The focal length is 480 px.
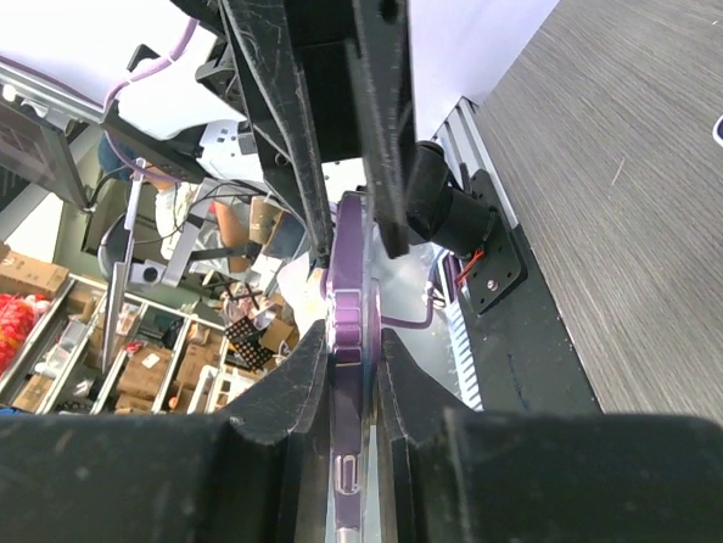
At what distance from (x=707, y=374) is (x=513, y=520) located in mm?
307

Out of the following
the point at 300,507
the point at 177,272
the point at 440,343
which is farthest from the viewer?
the point at 177,272

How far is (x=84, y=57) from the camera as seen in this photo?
69.2cm

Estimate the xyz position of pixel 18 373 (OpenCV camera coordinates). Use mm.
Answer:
(-2237, 663, 3077)

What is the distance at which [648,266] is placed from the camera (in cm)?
33.0

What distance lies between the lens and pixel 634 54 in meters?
0.427

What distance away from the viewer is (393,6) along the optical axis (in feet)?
0.525

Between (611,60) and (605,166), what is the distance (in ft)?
0.416

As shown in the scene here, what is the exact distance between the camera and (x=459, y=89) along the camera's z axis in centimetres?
73.8

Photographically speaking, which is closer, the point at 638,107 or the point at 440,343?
the point at 638,107

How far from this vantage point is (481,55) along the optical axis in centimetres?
70.0

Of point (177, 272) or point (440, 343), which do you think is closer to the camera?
point (440, 343)

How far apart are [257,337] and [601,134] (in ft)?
10.520

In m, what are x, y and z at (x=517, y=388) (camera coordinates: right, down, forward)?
(0.131, 0.098, 0.395)

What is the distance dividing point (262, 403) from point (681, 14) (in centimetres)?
48.5

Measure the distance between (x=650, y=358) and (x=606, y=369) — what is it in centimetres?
3.2

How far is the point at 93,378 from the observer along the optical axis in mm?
3314

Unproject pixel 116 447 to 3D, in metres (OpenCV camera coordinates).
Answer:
(-0.017, 0.012, 0.032)

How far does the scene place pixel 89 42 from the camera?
676mm

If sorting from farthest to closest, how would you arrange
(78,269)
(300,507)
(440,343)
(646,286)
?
1. (78,269)
2. (440,343)
3. (646,286)
4. (300,507)

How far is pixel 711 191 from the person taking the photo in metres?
0.309

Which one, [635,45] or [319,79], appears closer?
[319,79]

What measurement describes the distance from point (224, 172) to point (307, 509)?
49.3cm
